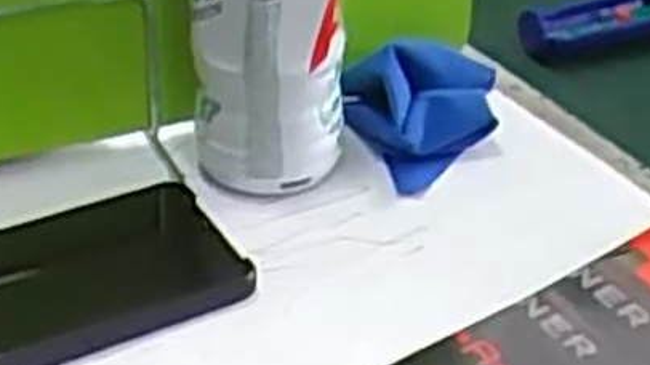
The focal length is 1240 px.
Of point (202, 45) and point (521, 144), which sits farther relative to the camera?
point (521, 144)

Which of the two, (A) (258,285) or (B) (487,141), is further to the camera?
(B) (487,141)

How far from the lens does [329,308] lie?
482mm

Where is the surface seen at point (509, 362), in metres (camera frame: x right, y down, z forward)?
(0.068, 0.066, 0.455)

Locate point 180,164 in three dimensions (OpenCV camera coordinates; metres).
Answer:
(-0.067, -0.009, 0.574)

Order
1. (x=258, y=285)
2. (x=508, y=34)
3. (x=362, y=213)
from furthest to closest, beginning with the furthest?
(x=508, y=34) → (x=362, y=213) → (x=258, y=285)

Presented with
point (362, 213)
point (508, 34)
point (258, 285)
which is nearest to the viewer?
point (258, 285)

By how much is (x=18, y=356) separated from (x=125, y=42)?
0.553 feet

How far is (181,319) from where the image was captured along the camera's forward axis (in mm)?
466

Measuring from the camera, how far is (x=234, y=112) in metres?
0.523

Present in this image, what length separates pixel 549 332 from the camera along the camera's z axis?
46.5cm

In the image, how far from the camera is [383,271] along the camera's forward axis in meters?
0.499

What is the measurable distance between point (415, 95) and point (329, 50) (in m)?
0.074

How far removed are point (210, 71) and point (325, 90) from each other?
0.049 meters

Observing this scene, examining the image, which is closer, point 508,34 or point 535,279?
point 535,279

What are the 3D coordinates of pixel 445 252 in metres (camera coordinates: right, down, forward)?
(0.050, 0.029, 0.508)

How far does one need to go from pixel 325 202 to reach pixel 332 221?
0.60 inches

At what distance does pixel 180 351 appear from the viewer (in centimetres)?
46.3

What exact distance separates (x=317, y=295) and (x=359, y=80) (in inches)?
5.10

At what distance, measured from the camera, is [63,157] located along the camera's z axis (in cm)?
55.7

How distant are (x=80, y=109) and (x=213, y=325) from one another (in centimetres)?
16.1

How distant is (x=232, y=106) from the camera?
1.708ft

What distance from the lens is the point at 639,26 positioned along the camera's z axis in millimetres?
684
